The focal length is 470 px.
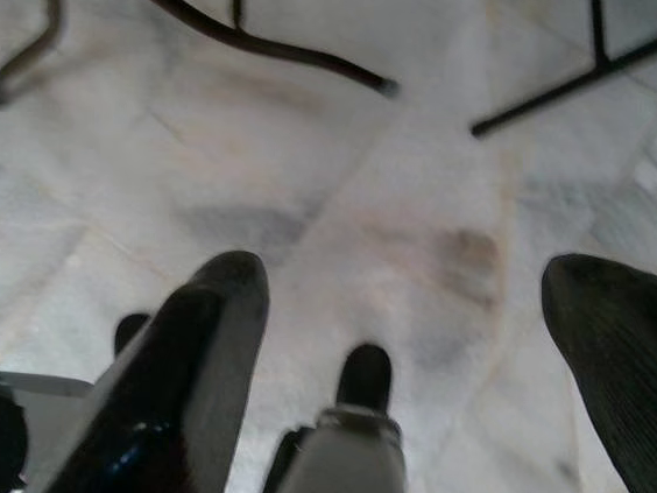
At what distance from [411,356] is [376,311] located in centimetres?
7.6

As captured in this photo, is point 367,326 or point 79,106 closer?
point 367,326

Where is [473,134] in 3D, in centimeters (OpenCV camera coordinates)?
(21.4, -16.5, 68.9)

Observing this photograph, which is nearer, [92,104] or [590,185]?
[590,185]

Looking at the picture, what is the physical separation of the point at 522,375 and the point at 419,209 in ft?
0.874

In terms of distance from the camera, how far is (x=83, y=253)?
0.707 m

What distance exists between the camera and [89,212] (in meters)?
0.718

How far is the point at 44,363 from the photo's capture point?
687 mm

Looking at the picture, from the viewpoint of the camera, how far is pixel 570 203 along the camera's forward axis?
66.5cm

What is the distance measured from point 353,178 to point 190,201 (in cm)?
24.5

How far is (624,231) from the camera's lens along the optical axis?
25.83 inches

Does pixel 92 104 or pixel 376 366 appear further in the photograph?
pixel 92 104

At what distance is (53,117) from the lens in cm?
77.3

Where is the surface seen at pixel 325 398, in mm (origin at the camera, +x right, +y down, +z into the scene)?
(-4, 206, 647)

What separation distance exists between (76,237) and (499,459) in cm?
68.0

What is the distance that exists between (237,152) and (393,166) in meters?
0.236

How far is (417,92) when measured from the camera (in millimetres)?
710

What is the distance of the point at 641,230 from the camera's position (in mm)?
655

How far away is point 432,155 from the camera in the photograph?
0.687 metres

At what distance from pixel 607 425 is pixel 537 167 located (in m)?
0.665

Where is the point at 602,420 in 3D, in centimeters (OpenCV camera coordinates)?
(4.7, 3.0, 8.1)
